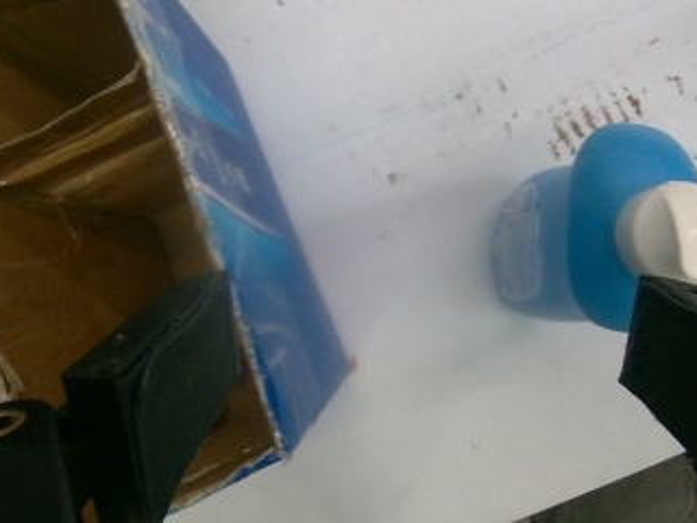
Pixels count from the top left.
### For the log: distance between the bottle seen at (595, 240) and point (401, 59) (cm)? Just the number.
23.2

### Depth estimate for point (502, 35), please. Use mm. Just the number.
334

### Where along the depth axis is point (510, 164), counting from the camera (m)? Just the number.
0.330

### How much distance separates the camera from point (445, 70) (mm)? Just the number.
338

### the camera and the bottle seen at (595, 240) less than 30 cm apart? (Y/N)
Y

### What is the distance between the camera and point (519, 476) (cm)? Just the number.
32.3

